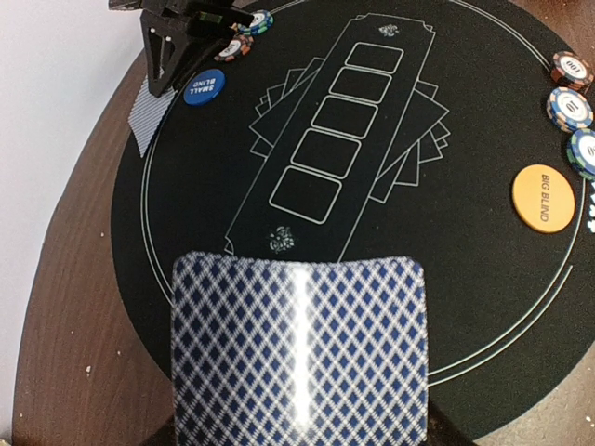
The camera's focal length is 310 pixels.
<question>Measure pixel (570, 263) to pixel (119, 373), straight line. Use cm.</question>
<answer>36.0 centimeters</answer>
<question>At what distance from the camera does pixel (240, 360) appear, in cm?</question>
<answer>6.2 centimeters</answer>
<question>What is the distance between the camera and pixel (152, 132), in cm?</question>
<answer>27.9 centimeters</answer>
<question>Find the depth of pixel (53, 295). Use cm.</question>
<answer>28.3 centimeters</answer>
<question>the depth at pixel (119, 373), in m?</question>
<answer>0.225 meters</answer>
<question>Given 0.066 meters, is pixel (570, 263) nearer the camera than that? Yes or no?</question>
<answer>no</answer>
